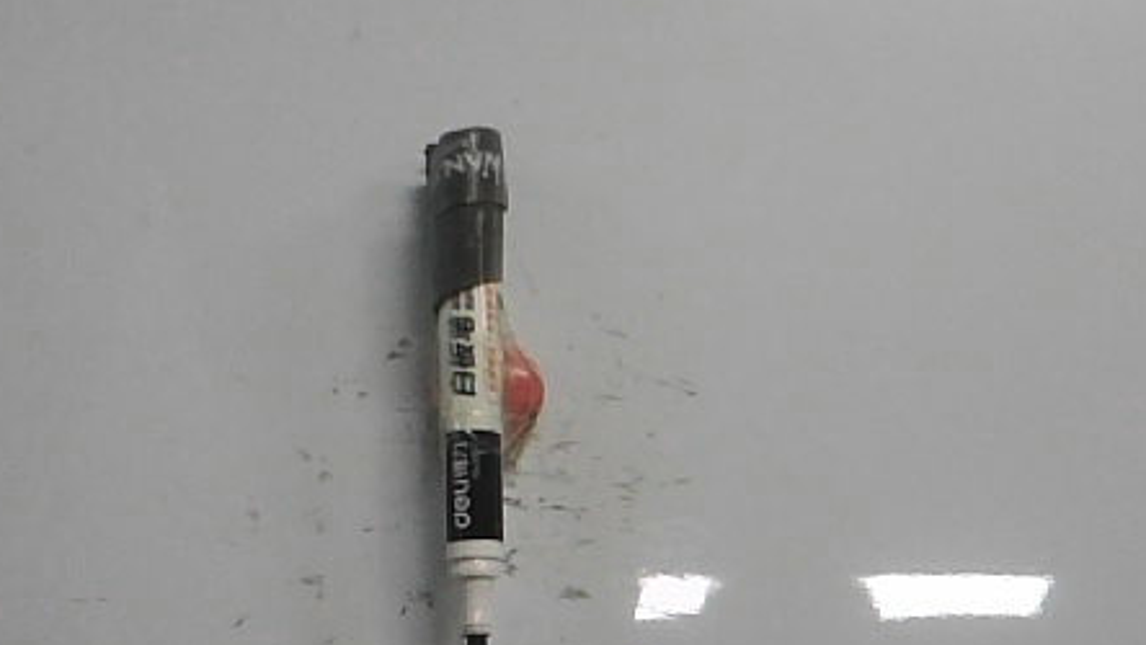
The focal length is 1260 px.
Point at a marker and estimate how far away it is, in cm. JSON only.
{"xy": [463, 163], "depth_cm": 32.2}
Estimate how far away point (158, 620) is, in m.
0.329
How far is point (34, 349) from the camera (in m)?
0.337
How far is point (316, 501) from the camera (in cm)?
33.6
